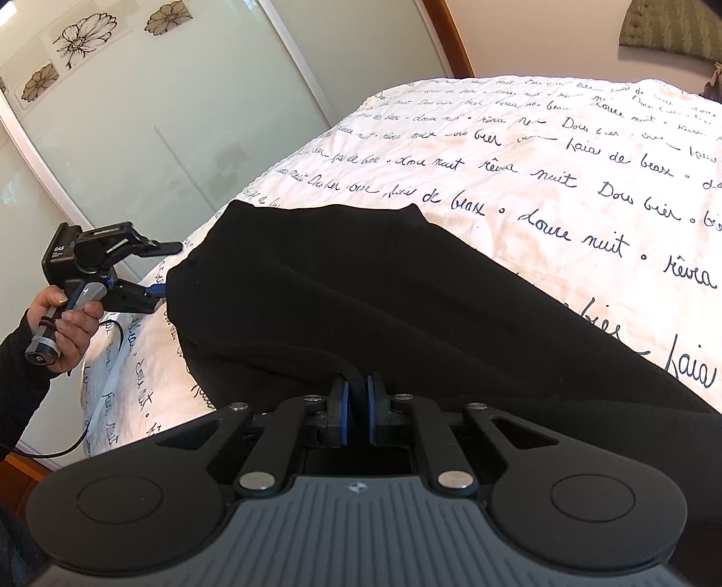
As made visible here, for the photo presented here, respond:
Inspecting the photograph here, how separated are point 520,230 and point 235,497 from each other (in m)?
0.247

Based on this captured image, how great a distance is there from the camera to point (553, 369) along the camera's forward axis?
0.451ft

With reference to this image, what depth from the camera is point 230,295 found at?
0.891 ft

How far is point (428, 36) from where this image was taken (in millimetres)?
1087

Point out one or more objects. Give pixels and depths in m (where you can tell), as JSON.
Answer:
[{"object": "pants", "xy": [361, 294]}, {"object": "frosted sliding door", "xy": [158, 113], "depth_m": 0.644}, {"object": "white bedspread", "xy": [519, 149], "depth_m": 0.302}]

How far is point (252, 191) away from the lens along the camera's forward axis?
0.518 meters

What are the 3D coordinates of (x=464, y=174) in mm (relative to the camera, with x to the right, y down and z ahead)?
(107, -132, 310)

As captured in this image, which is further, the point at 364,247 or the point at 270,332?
the point at 364,247

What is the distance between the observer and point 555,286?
18.5cm

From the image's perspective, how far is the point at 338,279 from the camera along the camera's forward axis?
0.254 m

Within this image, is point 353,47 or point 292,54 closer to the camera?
point 292,54

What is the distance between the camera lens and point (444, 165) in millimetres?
337

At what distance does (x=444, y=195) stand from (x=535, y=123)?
0.181m

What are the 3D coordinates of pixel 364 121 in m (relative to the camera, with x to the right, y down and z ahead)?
(0.012, -0.330, 0.543)

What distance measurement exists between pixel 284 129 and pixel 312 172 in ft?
1.732

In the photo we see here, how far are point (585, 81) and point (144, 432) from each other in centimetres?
76.9

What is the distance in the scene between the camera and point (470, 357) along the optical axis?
0.520 ft

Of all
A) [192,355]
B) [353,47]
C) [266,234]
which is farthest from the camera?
[353,47]
